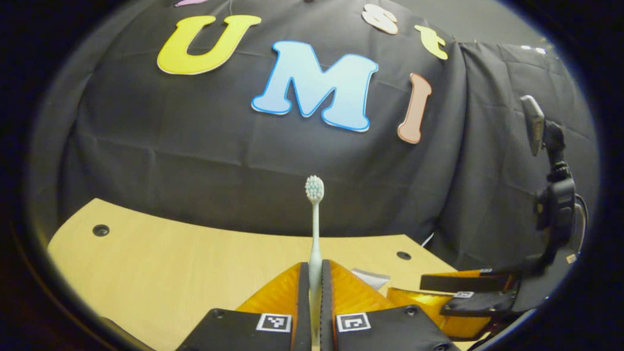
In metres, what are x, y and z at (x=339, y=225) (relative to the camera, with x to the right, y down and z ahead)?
(0.117, 0.242, 0.791)

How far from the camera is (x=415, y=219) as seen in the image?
927 mm

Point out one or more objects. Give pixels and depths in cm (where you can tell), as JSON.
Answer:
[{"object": "toothbrush", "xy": [314, 219]}, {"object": "desktop", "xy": [182, 261], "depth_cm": 33.5}, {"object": "toothpaste", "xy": [371, 278]}]

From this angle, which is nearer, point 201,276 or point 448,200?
point 201,276

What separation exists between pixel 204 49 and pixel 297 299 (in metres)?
0.783

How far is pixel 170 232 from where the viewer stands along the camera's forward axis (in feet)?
1.409

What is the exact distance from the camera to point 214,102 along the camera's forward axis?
52.7cm

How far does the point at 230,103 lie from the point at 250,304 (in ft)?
2.073

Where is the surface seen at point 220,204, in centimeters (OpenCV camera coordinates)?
(-32.1, 11.5, 61.1)

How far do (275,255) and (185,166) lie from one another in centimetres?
43.5

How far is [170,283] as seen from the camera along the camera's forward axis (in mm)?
249

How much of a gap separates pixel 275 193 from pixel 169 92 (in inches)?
22.41

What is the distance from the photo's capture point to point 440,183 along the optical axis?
0.892 metres

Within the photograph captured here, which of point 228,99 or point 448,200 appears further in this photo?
point 448,200

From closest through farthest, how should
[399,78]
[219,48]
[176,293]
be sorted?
[176,293], [219,48], [399,78]

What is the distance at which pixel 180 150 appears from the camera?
52.3 centimetres

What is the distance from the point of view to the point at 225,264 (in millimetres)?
388

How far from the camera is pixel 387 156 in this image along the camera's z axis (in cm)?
78.5
